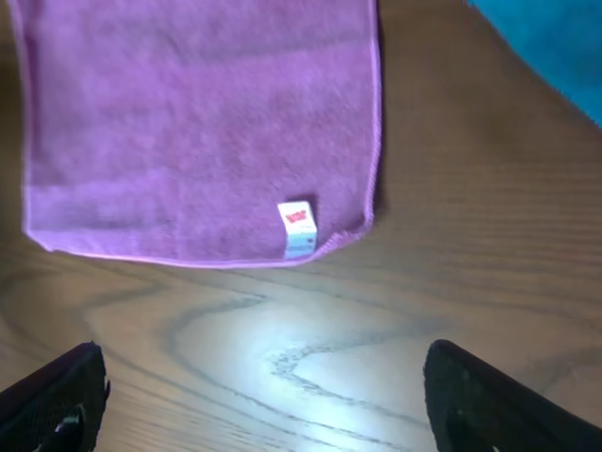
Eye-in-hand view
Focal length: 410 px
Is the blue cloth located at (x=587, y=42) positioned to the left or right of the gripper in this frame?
right
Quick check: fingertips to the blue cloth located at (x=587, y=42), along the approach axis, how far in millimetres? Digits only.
145
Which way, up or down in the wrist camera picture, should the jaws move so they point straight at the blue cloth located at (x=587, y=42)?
up
